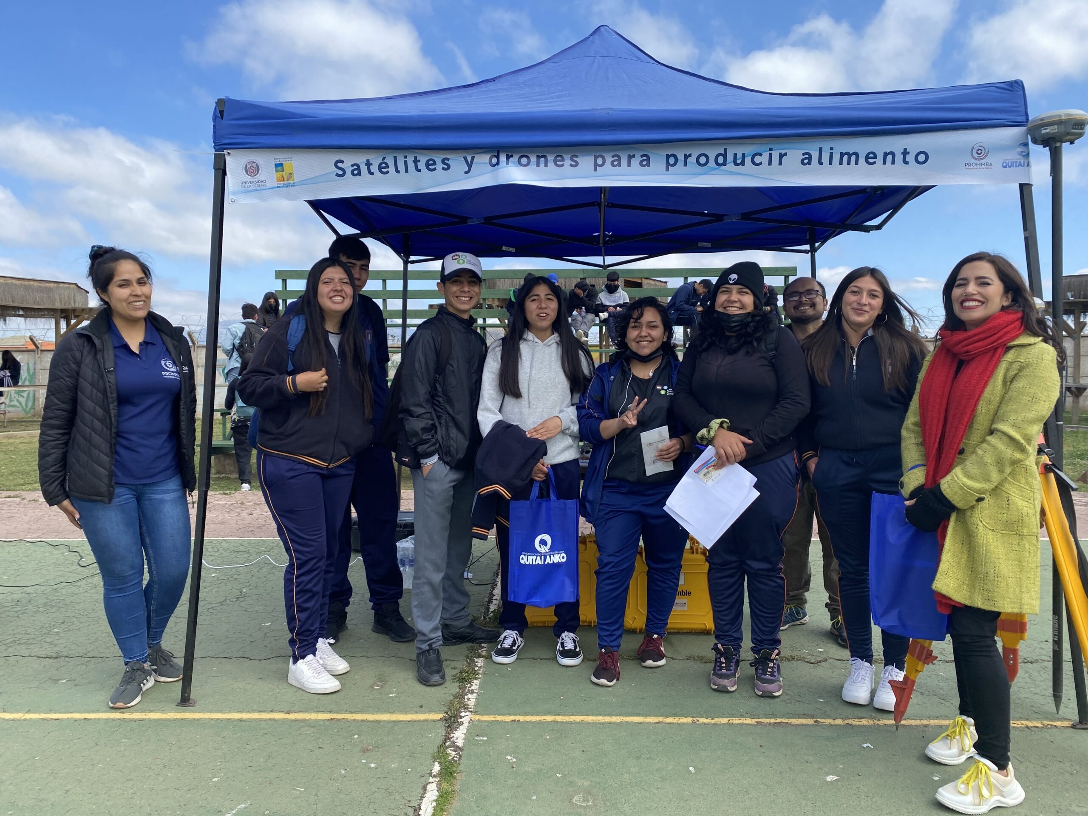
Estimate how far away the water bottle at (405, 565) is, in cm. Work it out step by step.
Endpoints: (406, 537), (406, 589)
Real size ~ 34.1 cm
Apparent size = 589 - 537 = 52 px
Focal length ~ 700 px
Distance from the camera = focal length * real size / apparent size = 700 * 34.1 / 52 = 459.0 cm
